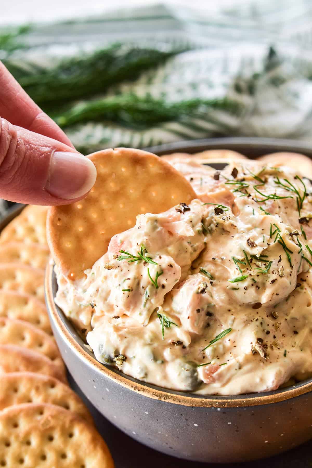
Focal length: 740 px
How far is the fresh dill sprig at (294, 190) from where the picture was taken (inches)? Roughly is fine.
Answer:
roughly 12 in
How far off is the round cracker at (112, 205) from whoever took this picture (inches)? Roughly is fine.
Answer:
roughly 12 in
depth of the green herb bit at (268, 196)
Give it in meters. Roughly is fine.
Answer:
roughly 0.30 m
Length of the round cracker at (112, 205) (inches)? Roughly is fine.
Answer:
roughly 2 in
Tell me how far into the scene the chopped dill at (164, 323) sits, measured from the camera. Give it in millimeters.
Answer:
roughly 269 mm
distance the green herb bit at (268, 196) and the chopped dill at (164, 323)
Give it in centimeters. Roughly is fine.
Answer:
roughly 7 cm
